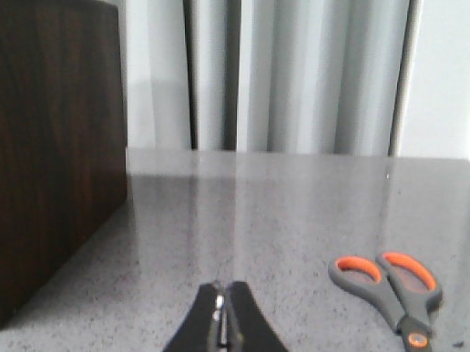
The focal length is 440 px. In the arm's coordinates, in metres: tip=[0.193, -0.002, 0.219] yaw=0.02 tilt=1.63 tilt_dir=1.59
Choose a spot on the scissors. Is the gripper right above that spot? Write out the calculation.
Scissors: pixel (400, 306)
Going straight down, the gripper lands: below the picture
Error right in the picture: about 0.116 m
Error up in the picture: about 0.162 m
Picture right, in the arm's axes = (cos(yaw), sin(yaw)) = (cos(0.02), sin(0.02)) = (1.000, 0.020)
Picture up, in the arm's axes = (-sin(yaw), cos(yaw)) = (-0.020, 1.000)
Move = error right * picture right + error up * picture up = 0.116 * (1.000, 0.020) + 0.162 * (-0.020, 1.000) = (0.113, 0.164) m
Goal = tip + move = (0.193, -0.002) + (0.113, 0.164) = (0.306, 0.162) m
Length of the move = sqrt(0.113^2 + 0.164^2) = 0.199 m
Lined up (within 0.02 m)? 0.199 >= 0.02, so no
